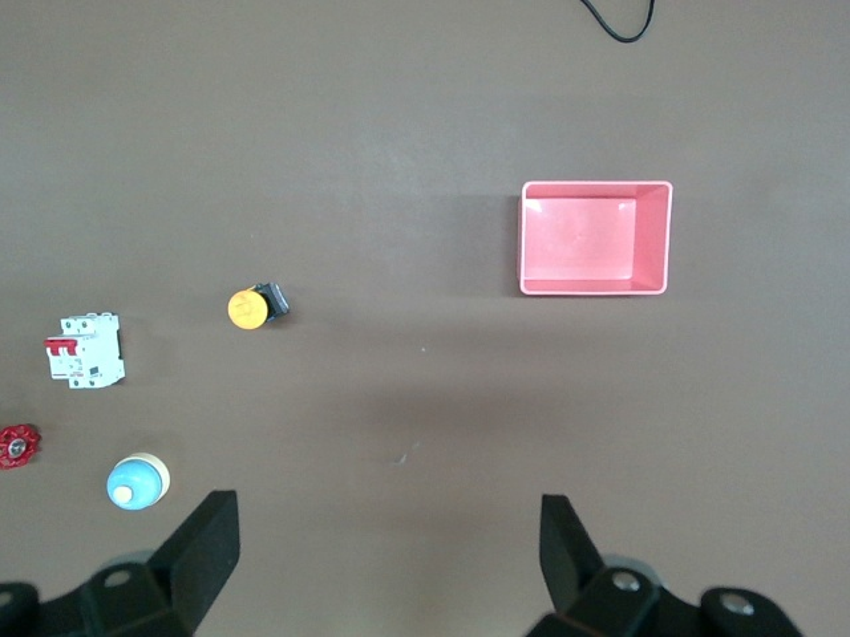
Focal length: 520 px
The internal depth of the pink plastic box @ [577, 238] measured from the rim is 2.5 in.
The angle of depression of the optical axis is 82 deg.
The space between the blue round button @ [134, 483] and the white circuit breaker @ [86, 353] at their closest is 3.7 in.
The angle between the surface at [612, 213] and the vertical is 89 deg.
